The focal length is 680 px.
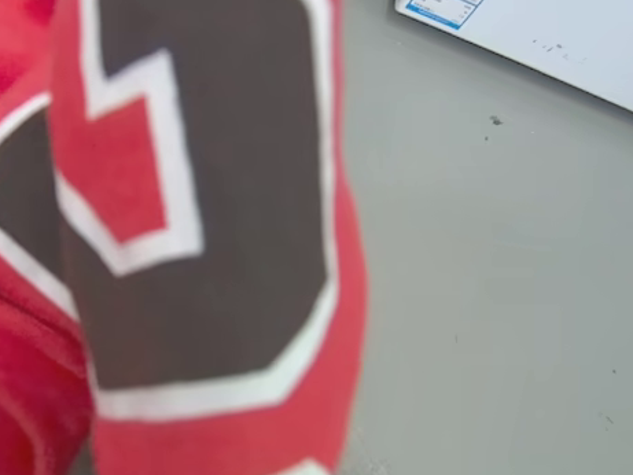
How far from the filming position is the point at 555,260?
716 millimetres

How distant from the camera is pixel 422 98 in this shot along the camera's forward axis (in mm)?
773

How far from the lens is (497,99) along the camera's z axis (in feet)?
2.69

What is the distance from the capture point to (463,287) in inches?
25.89

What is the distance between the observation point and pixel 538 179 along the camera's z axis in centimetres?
76.9

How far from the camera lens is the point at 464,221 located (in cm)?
69.7

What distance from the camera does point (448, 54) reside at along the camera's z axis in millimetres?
830

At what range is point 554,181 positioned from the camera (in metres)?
0.77

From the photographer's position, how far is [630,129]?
88.9 cm
